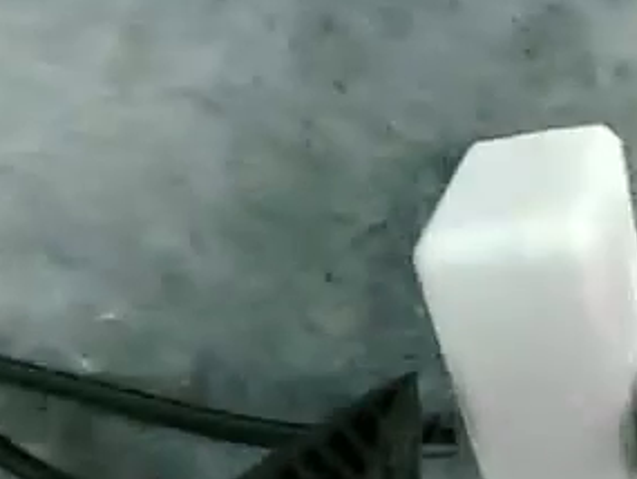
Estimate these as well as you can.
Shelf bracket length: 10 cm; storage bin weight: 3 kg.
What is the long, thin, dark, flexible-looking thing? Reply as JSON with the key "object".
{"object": "cable"}
Please determine how far apart the white connector block at (533, 332) and pixel (280, 426) are. Report lengths in inches.
Somewhere around 2.2 in.
Do you think pixel (186, 415) or the white connector block at (533, 332) is closer to the camera?
The white connector block at (533, 332).
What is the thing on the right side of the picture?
A smooth white block-like object
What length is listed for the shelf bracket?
10 cm
Estimate the real-world distance between pixel (193, 318) and pixel (186, 415). Report lengths in inches.
About 0.6 in apart.
What depth would a depth sensor at the camera report for pixel (193, 318) in inches?
It's about 6.0 in away.
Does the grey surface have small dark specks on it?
Yes, it does.
